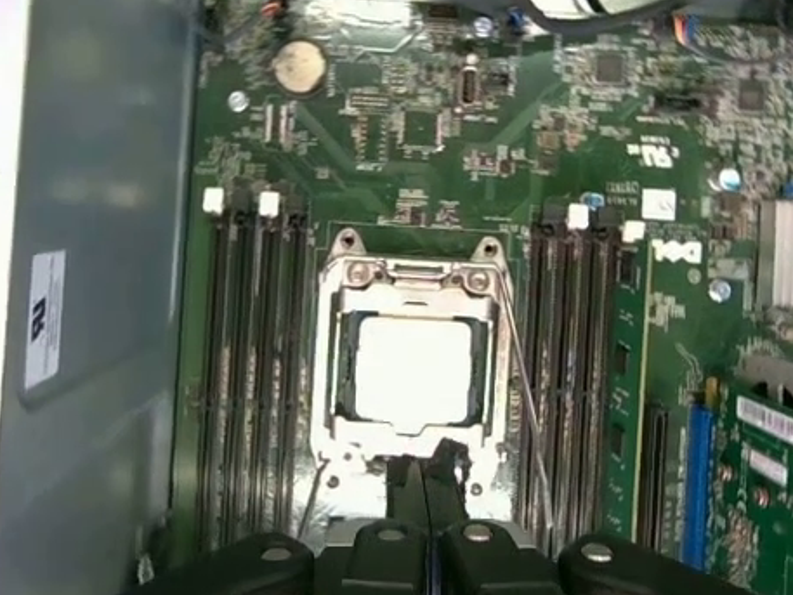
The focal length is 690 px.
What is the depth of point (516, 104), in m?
0.276
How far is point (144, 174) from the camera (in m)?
0.228
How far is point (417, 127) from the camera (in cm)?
27.5
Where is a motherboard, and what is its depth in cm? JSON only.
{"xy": [620, 268], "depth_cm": 26.4}
